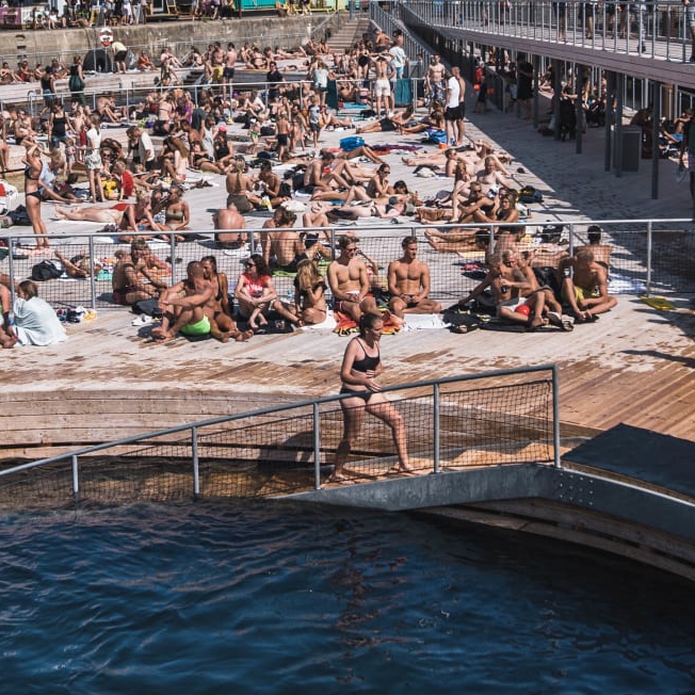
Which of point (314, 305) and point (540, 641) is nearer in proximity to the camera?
point (540, 641)

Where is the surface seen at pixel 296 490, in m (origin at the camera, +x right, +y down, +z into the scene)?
(-0.52, 1.45, 15.00)

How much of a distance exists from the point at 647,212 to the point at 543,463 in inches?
456

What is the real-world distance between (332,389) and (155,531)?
97.2 inches

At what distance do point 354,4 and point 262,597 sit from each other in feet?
205

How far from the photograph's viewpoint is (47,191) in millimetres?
26478

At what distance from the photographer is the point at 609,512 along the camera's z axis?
13.0 meters

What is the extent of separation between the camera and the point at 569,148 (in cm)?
3286

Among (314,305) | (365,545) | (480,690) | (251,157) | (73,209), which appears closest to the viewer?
(480,690)

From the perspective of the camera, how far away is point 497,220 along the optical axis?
22.4 m

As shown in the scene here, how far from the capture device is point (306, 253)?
18.7 m

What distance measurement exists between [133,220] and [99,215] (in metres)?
2.02

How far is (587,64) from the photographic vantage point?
3094cm

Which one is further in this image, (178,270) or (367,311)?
(178,270)

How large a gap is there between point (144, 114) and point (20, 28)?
2293 centimetres

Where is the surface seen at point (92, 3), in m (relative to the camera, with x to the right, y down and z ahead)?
(-11.43, -15.35, 64.06)

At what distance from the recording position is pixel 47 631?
1226 cm

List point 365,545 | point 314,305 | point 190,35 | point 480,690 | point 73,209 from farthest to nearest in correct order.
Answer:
point 190,35
point 73,209
point 314,305
point 365,545
point 480,690

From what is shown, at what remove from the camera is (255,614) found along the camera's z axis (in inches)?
493

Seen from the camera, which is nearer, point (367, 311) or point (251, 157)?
point (367, 311)

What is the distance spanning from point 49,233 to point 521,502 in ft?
33.7

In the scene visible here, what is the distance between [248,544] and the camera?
45.8 feet

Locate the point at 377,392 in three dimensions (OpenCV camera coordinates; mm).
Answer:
(293, 431, 14182)
